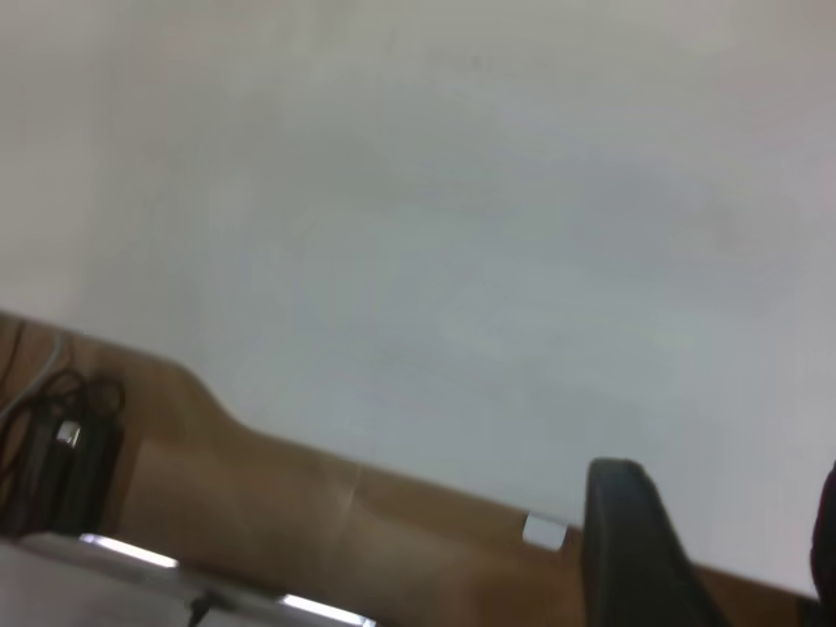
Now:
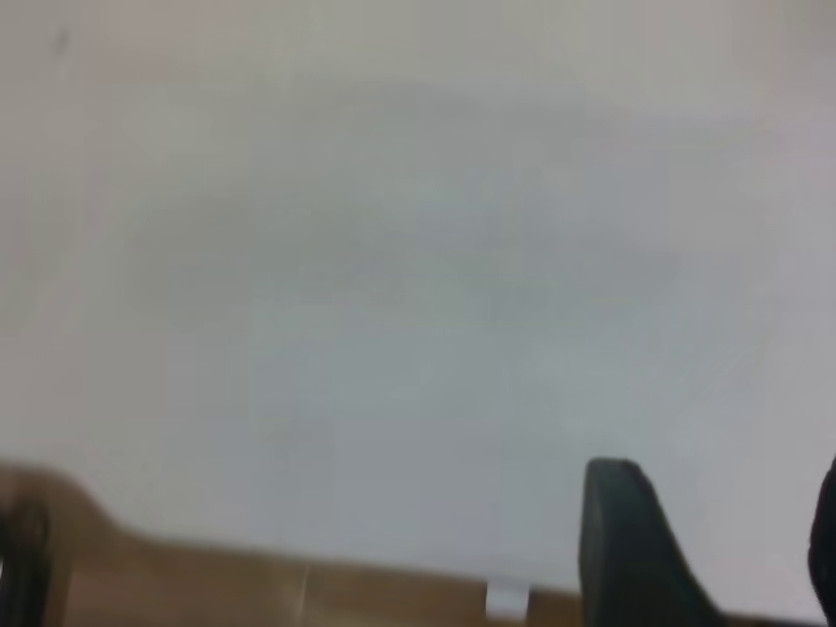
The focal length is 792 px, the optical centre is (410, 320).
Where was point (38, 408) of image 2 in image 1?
[170, 303]
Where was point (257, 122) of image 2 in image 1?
[402, 54]
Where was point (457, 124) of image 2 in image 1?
[600, 80]
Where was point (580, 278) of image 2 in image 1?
[700, 255]
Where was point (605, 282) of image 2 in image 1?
[725, 262]
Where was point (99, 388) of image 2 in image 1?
[227, 294]
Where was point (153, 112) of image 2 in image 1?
[302, 32]
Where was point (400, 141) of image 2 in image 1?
[539, 91]
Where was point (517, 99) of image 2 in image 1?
[665, 62]
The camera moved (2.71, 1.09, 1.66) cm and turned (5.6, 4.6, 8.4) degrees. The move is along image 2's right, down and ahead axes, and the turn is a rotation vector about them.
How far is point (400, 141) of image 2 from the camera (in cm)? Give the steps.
Same point in image 1: (539, 91)
Lens distortion: small
Without the rotation = (539, 91) rotated by (-5.6, -4.6, -8.4) degrees = (444, 163)
Disparity in x = 444 − 400 = 44 px
Pixels from centre = 444 − 410 = 34 px
Depth = (focal length × move right − pixels from centre × move ahead) ÷ disparity = (792 × 2.71 − 34 × 1.66) ÷ 44 = (2146.32 − 56.44) ÷ 44 = 2089.88 ÷ 44 = 47.5 cm
